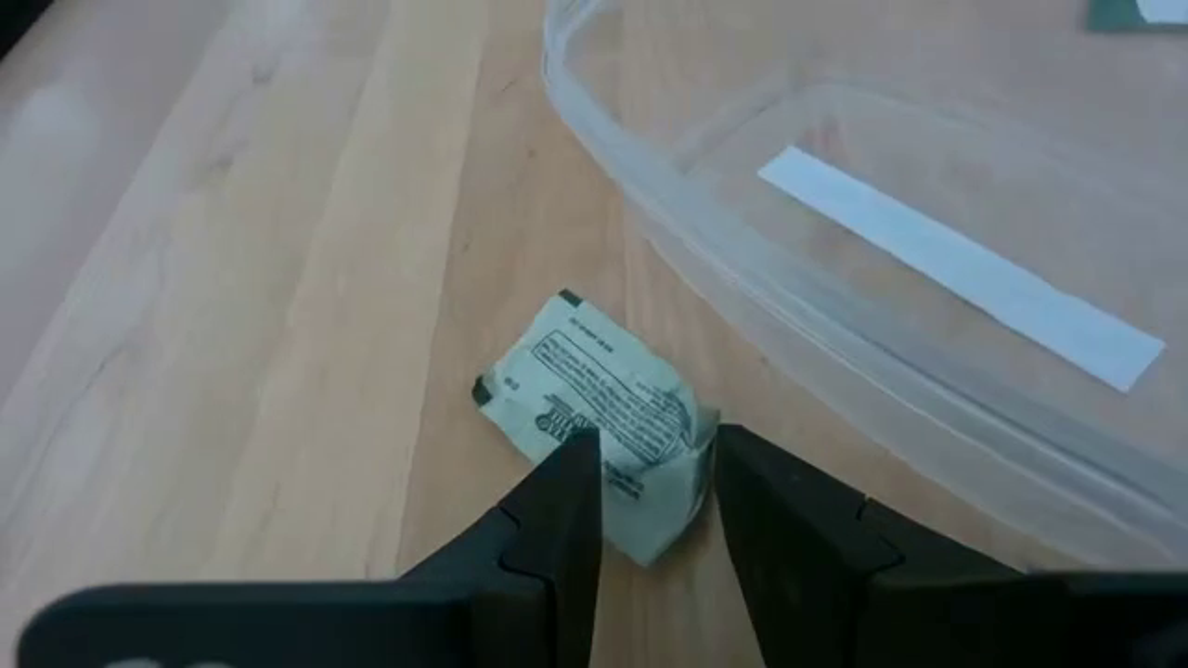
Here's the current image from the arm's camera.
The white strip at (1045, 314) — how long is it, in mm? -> It measures roughly 81mm.
